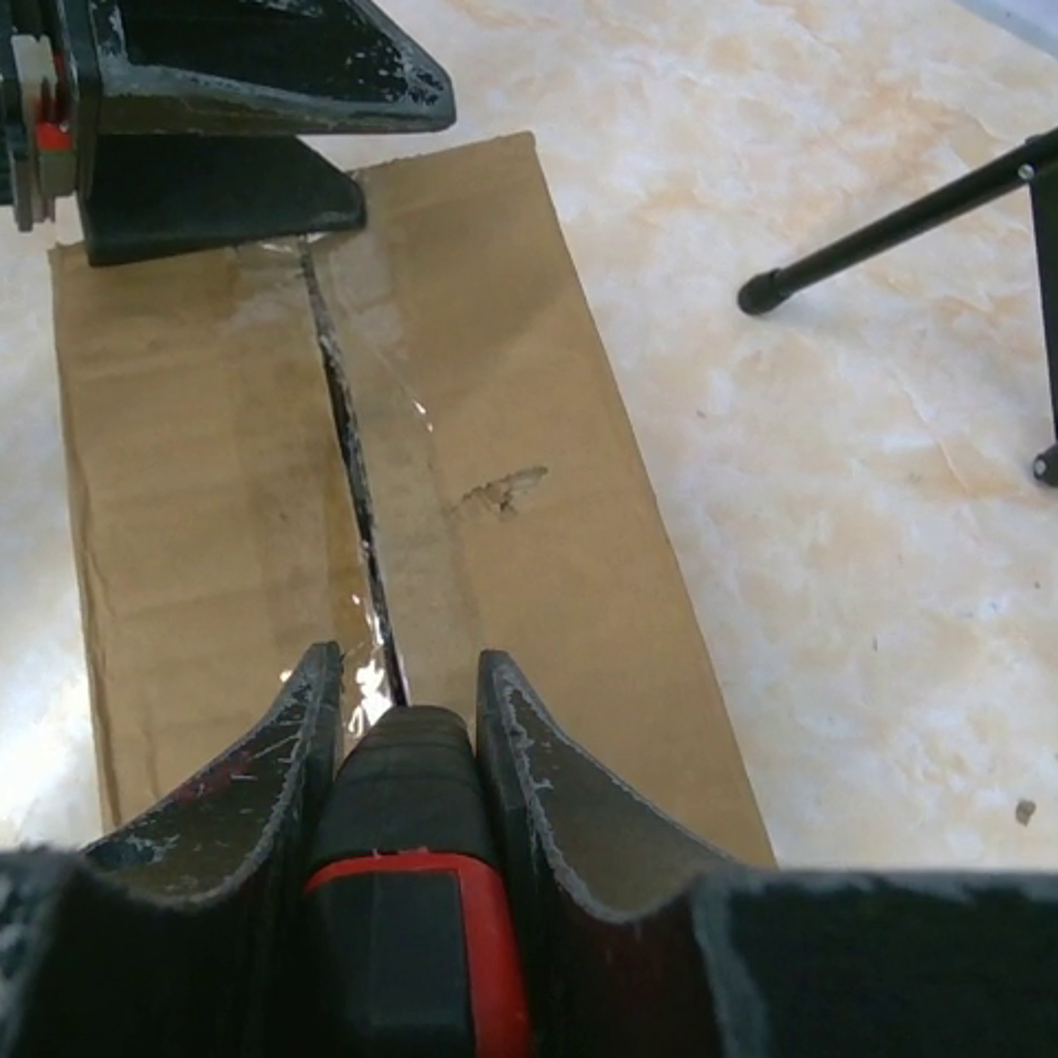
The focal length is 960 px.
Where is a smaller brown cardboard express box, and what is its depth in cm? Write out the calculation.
Pixel: (521, 538)
Endpoints: (87, 642), (652, 494)
Apparent size = √((652 - 87)² + (642 - 494)²) = 584 px
True size ≈ 15.1 cm
Depth = focal length · true size / apparent size = 960 · 15.1 / 584 = 24.8 cm
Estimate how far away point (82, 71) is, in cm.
16.9
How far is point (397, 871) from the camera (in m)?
0.081
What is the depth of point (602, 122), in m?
0.514
